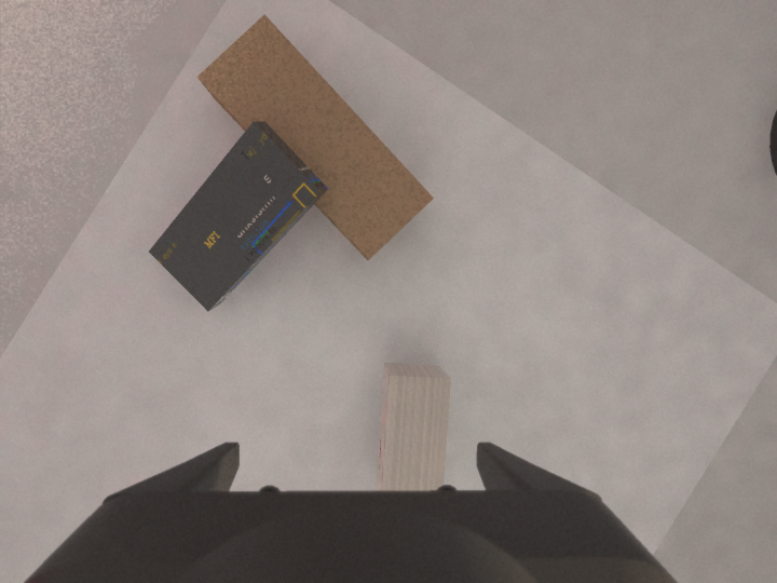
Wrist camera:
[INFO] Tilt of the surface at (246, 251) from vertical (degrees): 67
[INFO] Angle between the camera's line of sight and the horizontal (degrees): 85
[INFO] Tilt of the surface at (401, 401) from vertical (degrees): 90
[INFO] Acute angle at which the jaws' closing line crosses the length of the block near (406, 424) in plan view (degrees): 87
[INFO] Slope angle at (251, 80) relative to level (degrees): 0
